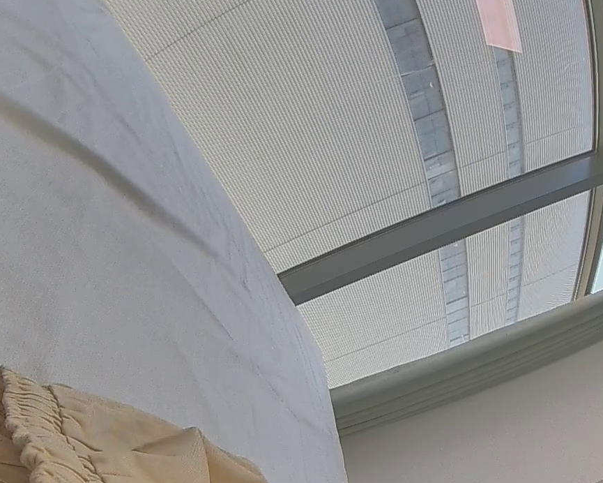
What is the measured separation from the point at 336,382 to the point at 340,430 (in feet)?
1.085

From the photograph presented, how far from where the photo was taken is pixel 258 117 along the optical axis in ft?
4.057

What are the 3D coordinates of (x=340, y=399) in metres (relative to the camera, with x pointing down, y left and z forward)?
(0.823, -0.230, 1.816)

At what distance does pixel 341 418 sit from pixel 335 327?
603mm

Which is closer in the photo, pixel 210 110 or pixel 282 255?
pixel 210 110

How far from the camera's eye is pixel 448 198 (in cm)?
157.1

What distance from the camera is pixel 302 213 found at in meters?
1.471

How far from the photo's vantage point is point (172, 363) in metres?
0.394

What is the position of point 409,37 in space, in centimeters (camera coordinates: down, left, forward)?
(-68.6, -36.9, 119.1)

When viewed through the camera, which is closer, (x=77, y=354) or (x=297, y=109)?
(x=77, y=354)

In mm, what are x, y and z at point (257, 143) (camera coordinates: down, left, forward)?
(-344, 144, 1285)

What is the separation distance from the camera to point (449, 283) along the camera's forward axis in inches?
67.59

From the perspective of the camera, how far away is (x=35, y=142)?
32.8 centimetres

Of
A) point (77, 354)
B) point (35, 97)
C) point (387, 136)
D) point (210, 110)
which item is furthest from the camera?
point (387, 136)

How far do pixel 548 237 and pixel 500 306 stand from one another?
435 millimetres

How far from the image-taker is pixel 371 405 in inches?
73.86

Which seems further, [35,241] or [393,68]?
[393,68]

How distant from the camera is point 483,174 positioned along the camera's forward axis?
1543 mm

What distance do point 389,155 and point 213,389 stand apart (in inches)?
46.37

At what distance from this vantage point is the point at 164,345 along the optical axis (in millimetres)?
397

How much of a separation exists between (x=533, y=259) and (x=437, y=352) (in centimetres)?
69.6

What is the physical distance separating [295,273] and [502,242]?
3.202 feet

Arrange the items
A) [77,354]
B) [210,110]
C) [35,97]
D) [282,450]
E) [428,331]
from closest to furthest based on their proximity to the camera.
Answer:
[77,354], [35,97], [282,450], [210,110], [428,331]
